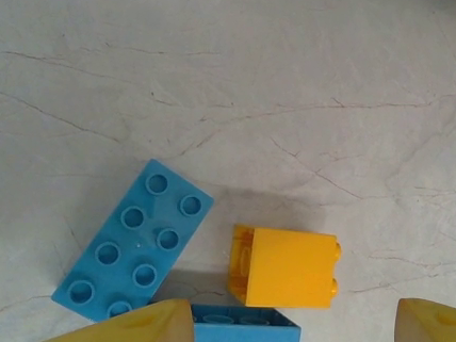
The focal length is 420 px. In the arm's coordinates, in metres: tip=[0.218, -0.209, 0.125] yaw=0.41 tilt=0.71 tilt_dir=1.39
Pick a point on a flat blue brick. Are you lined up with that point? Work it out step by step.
Flat blue brick: at (132, 241)
Going straight down, the gripper lands at: (190, 268)
Gap right in the image ≈ -0.027 m
Gap up in the image ≈ 0.014 m
Image right, in the arm's axes = (cos(yaw), sin(yaw)) = (cos(0.41), sin(0.41)) = (0.917, 0.399)
Image up, in the arm's axes = (-sin(yaw), cos(yaw)) = (-0.399, 0.917)
Move = gap right · image right + gap up · image up = -0.027 · (0.917, 0.399) + 0.014 · (-0.399, 0.917) = (-0.030, 0.002) m
New position = tip + move = (0.218, -0.209) + (-0.030, 0.002) = (0.188, -0.207) m
Length of the move = √((-0.030)² + 0.002²) = 0.030 m
Lined up (within 0.02 m)? 0.030 ≥ 0.02, so no
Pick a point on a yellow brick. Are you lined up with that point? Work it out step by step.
Yellow brick: at (286, 267)
Going straight down, the gripper lands at: (190, 268)
Gap right in the image ≈ 0.032 m
Gap up in the image ≈ 0.001 m
Image right, in the arm's axes = (cos(yaw), sin(yaw)) = (cos(0.41), sin(0.41)) = (0.917, 0.399)
Image up, in the arm's axes = (-sin(yaw), cos(yaw)) = (-0.399, 0.917)
Move = gap right · image right + gap up · image up = 0.032 · (0.917, 0.399) + 0.001 · (-0.399, 0.917) = (0.029, 0.014) m
New position = tip + move = (0.218, -0.209) + (0.029, 0.014) = (0.247, -0.195) m
Length of the move = √(0.029² + 0.014²) = 0.032 m
Lined up (within 0.02 m)? 0.032 ≥ 0.02, so no
